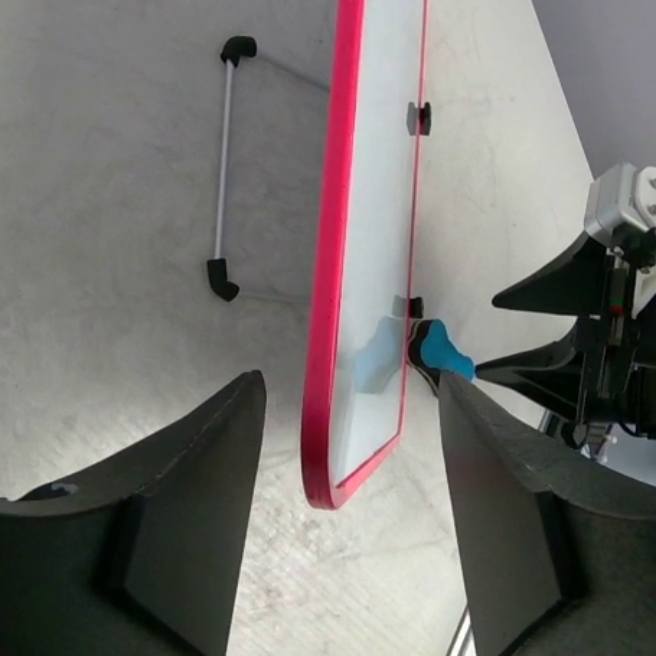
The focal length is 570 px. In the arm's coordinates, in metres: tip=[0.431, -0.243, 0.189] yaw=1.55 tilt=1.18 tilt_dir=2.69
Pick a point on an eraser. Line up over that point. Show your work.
Eraser: at (439, 351)
Spot straight below the gripper: (97, 381)
Offset right in the image ≈ 0.254 m
Offset up in the image ≈ 0.023 m
Image right, in the arm's axes = (cos(yaw), sin(yaw)) = (cos(1.55), sin(1.55)) = (0.021, 1.000)
Image up, in the arm's axes = (-sin(yaw), cos(yaw)) = (-1.000, 0.021)
Move = offset right × image right + offset up × image up = 0.254 × (0.021, 1.000) + 0.023 × (-1.000, 0.021) = (-0.018, 0.254) m
Goal = tip + move = (0.431, -0.243) + (-0.018, 0.254) = (0.413, 0.011) m
Distance to move = √((-0.018)² + 0.254²) = 0.255 m
Lined up to begin with (within 0.02 m)? 0.255 ≥ 0.02, so no
